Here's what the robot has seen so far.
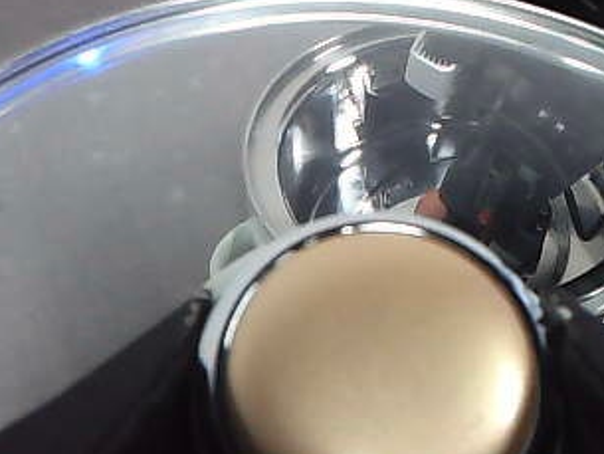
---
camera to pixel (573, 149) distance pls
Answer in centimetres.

Measured from the camera, pixel (573, 149) is 22.9 centimeters away.

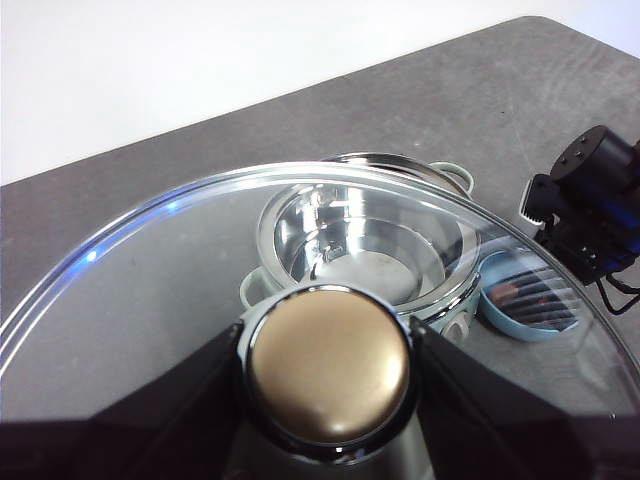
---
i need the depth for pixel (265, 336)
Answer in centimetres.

The image puts pixel (265, 336) at a depth of 10.3 centimeters.

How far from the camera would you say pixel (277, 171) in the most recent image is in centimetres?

From where the picture was taken, pixel (277, 171) in the most recent image is about 19.7 centimeters away.

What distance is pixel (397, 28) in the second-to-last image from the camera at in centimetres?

Pixel (397, 28) in the second-to-last image is at a depth of 20.3 centimeters.

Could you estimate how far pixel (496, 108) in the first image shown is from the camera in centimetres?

The depth of pixel (496, 108) in the first image shown is 21.8 centimeters.

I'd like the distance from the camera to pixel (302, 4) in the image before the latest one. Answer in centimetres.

The distance between the lens and pixel (302, 4) in the image before the latest one is 19.6 centimeters.

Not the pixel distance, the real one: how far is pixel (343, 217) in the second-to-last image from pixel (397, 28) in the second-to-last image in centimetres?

Going straight from pixel (343, 217) in the second-to-last image to pixel (397, 28) in the second-to-last image covers 10.1 centimeters.

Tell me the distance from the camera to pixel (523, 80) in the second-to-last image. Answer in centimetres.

The estimated depth of pixel (523, 80) in the second-to-last image from the camera is 20.9 centimeters.

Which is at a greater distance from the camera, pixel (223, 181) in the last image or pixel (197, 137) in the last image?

Looking at pixel (223, 181) in the last image and pixel (197, 137) in the last image, the one further back is pixel (197, 137) in the last image.

